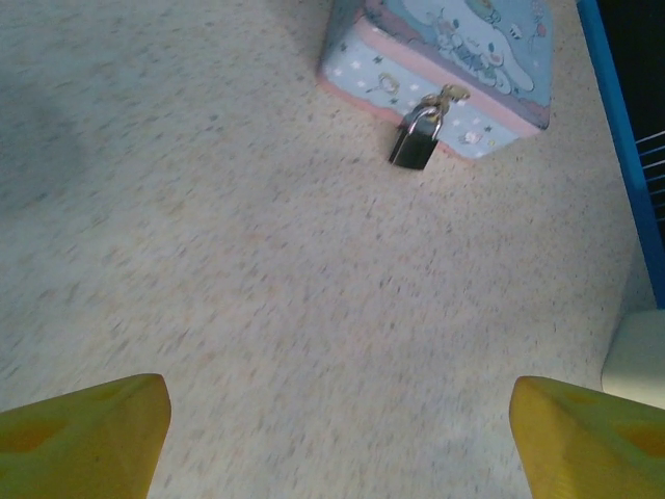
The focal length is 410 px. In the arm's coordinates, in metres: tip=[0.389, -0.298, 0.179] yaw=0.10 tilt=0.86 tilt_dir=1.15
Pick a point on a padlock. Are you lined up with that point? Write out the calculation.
Padlock: pixel (414, 148)
Going straight down, the gripper lands at: (197, 367)
Offset right in the picture ≈ 0.145 m
Offset up in the picture ≈ 0.163 m
Picture right, in the arm's axes = (cos(yaw), sin(yaw)) = (cos(0.10), sin(0.10)) = (0.995, 0.100)
Picture up, in the arm's axes = (-sin(yaw), cos(yaw)) = (-0.100, 0.995)
Move = offset right * picture right + offset up * picture up = 0.145 * (0.995, 0.100) + 0.163 * (-0.100, 0.995) = (0.128, 0.177) m
Target = tip + move = (0.389, -0.298) + (0.128, 0.177) = (0.517, -0.121) m
Length of the move = sqrt(0.128^2 + 0.177^2) = 0.218 m
Lined up (within 0.02 m)? 0.218 >= 0.02, so no
